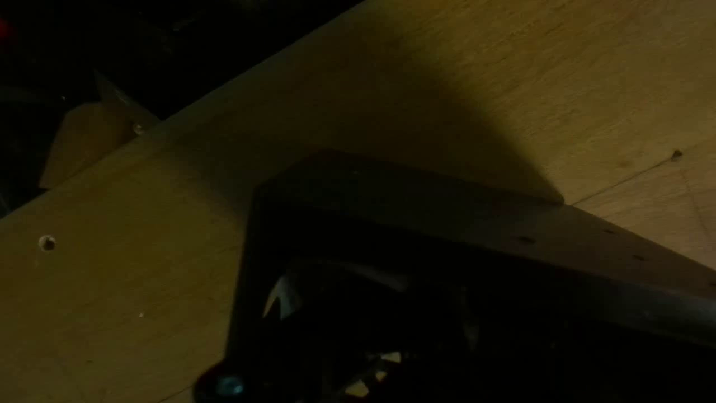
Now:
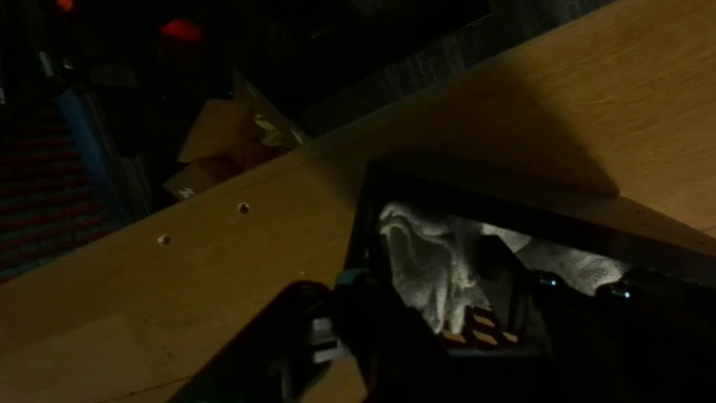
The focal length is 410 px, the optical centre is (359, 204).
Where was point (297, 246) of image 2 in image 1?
[128, 283]
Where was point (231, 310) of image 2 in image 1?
[55, 377]
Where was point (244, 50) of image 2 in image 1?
[113, 53]
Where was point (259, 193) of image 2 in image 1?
[66, 221]
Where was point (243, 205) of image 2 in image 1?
[46, 239]
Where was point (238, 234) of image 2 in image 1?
[46, 278]
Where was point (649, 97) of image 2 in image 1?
[509, 58]
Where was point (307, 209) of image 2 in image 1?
[133, 234]
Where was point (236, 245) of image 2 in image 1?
[46, 293]
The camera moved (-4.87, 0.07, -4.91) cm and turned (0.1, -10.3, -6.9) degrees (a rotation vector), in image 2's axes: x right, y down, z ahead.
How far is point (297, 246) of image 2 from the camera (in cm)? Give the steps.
In image 1: (128, 283)
Lens distortion: small
With the camera's turn undone = (128, 283) rotated by (-0.1, 10.3, 6.9) degrees = (210, 256)
Shift in x = 210 − 297 = -87 px
Pixels from centre = 210 − 359 = -149 px
Depth = (focal length × move right − pixels from centre × move ahead) / shift = (410 × (-4.87) − (-149) × (-4.91)) / (-87) = (-1996.7 − 731.59) / (-87) = -2728.29 / (-87) = 31.4 cm
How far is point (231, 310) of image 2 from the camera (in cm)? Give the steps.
In image 1: (55, 377)
Lens distortion: small
With the camera's turn undone = (55, 377) rotated by (-0.1, 10.3, 6.9) degrees = (141, 330)
Shift in x = 141 − 231 = -90 px
Pixels from centre = 141 − 359 = -218 px
Depth = (focal length × move right − pixels from centre × move ahead) / shift = (410 × (-4.87) − (-218) × (-4.91)) / (-90) = (-1996.7 − 1070.38) / (-90) = -3067.08 / (-90) = 34.1 cm
